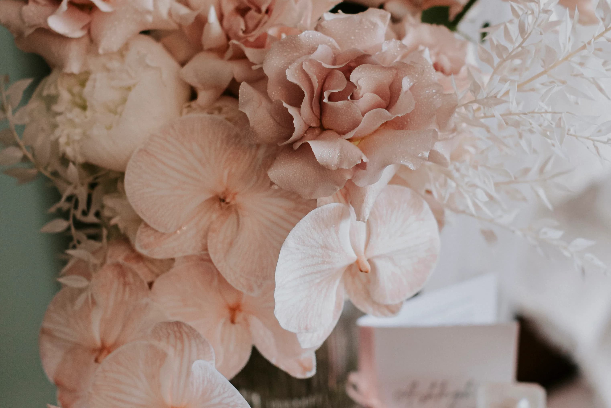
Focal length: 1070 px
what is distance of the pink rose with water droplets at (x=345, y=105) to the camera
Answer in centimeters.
44
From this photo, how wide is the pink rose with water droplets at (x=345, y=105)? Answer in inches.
3
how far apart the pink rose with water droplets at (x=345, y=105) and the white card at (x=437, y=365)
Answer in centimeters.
25
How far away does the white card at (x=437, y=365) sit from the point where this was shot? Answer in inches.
25
